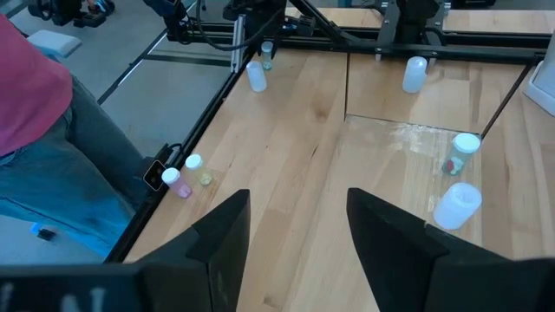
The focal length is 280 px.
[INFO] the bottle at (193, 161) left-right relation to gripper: left
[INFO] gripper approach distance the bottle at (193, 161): 32.3 cm
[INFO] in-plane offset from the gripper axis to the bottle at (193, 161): 14.6 cm to the left, then 11.6 cm down
